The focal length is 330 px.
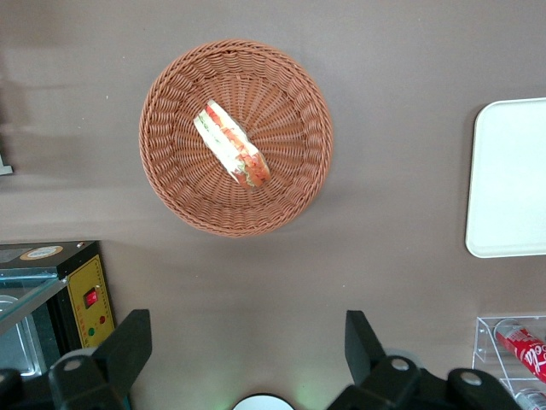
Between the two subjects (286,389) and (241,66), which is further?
(286,389)

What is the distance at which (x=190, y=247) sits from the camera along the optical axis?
0.606 meters

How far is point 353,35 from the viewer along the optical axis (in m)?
0.508

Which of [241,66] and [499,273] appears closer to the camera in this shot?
[241,66]

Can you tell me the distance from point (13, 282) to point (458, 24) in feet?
2.578

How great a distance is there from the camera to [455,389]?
9.3 cm

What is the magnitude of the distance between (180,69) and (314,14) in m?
0.220

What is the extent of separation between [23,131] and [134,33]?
0.256 m

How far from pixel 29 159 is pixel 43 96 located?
112 millimetres

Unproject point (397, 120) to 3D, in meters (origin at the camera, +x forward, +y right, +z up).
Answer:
(0.538, 0.199, 0.146)

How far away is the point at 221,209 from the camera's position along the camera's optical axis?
21.97 inches

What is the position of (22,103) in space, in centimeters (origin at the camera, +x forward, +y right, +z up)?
(55.0, -42.2, 17.6)

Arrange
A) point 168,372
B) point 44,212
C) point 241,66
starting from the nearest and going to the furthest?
1. point 241,66
2. point 44,212
3. point 168,372

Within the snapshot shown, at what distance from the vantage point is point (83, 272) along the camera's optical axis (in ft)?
1.826

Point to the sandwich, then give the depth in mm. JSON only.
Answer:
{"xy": [233, 143], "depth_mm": 445}

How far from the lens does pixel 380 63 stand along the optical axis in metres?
0.517

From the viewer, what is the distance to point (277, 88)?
0.519 meters

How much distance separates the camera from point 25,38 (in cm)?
52.5
